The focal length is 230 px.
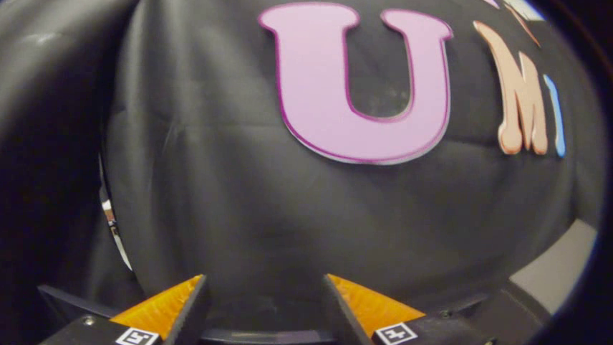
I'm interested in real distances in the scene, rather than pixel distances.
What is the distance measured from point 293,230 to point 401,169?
203 mm

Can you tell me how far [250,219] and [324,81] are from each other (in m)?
0.266

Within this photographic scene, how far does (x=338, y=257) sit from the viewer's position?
0.373 meters

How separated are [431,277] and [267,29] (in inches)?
23.40

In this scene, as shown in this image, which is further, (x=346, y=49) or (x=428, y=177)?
(x=428, y=177)

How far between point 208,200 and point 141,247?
5.19 inches

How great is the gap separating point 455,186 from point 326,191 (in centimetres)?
23.5

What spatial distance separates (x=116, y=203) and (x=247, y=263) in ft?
0.785

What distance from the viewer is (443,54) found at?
284 mm

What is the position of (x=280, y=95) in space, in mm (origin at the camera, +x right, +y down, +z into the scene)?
(-35, -131, 330)

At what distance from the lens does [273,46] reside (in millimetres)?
310

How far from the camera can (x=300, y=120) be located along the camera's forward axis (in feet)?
1.110

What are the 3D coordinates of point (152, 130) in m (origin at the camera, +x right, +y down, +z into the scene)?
(-0.190, -0.064, 0.246)

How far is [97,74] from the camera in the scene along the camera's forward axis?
6.76 inches

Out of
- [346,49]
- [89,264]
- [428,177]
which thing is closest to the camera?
[89,264]

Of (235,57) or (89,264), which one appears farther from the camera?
(235,57)

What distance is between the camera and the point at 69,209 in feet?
0.532

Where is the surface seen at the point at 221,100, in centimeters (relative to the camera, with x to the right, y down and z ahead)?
(-12.4, -12.6, 32.3)

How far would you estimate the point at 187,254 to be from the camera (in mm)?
310

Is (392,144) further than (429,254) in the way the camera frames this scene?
No

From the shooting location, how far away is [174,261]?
0.878 feet

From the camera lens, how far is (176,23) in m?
0.265

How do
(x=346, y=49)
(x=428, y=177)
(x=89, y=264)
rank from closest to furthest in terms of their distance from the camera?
(x=89, y=264) → (x=346, y=49) → (x=428, y=177)
